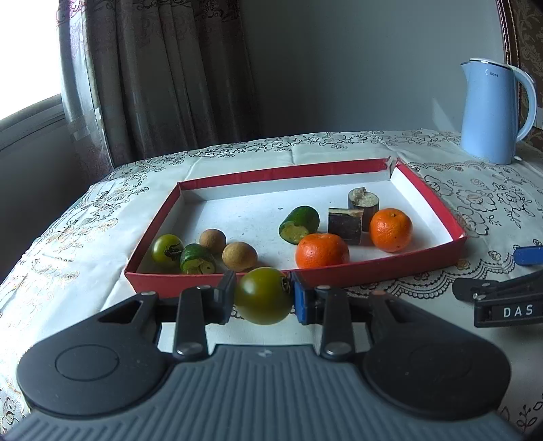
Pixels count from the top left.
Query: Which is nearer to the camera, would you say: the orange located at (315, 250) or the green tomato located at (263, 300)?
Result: the green tomato
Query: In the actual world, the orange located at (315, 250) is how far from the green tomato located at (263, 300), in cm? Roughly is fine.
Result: 8 cm
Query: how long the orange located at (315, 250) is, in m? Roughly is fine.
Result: 0.04 m
